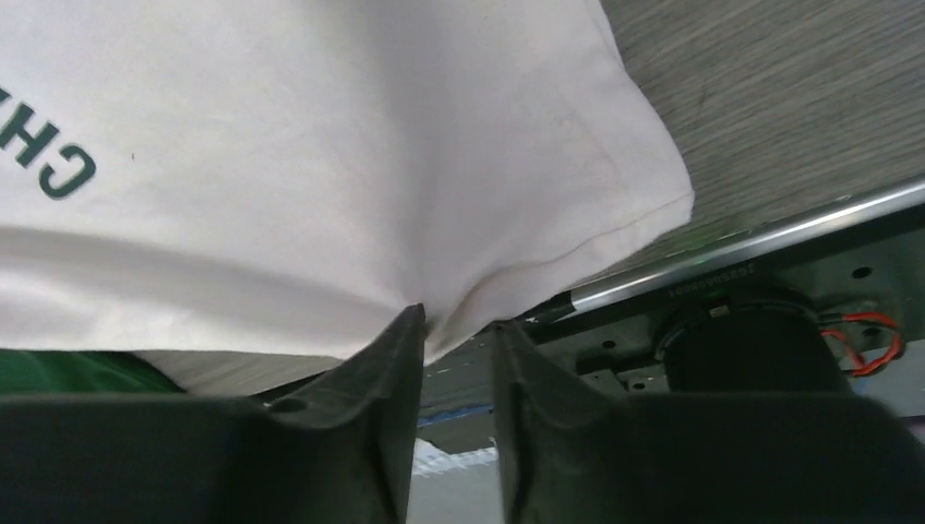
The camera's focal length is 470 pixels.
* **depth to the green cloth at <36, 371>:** 29.5 centimeters
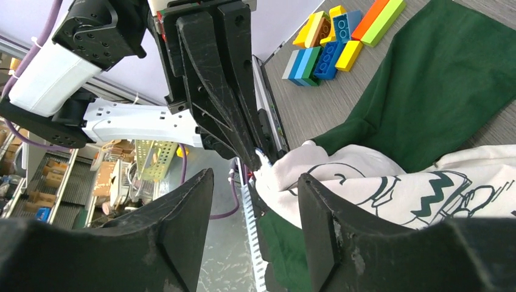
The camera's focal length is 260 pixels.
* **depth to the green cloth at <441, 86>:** 31.2 centimeters
